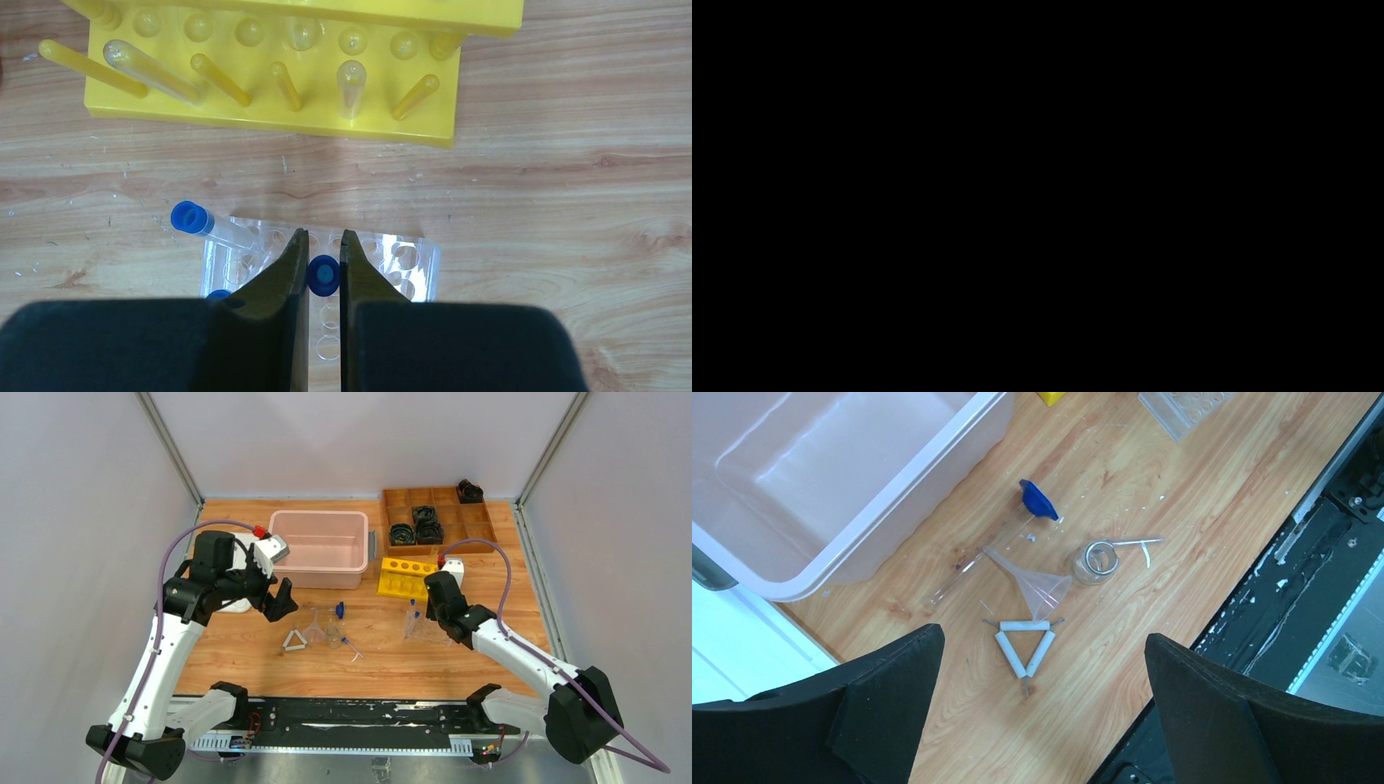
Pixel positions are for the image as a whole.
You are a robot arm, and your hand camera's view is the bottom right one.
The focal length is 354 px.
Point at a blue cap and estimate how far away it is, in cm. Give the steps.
Pixel: (1038, 499)
Endpoints: (1019, 484), (1052, 518)
Size in pixels = sqrt((1052 - 1019)^2 + (518 - 484)^2) = 47 px
Physical size: about 5.2 cm
Depth = focal length * physical size / size in pixels = 354 * 5.2 / 47 = 39.2 cm
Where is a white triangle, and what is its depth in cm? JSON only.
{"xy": [1023, 645], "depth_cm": 39.5}
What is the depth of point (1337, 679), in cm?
42.3
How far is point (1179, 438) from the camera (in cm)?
43.1
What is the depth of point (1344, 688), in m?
0.423
